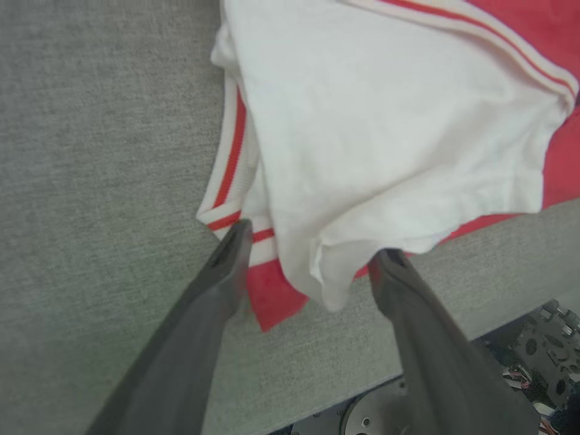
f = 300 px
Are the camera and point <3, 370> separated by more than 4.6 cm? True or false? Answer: True.
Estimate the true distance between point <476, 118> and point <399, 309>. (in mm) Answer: 83
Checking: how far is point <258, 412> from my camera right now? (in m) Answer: 0.134
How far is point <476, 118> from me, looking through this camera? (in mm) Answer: 110
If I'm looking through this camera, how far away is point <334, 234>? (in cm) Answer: 9.3
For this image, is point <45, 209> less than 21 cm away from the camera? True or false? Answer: True.
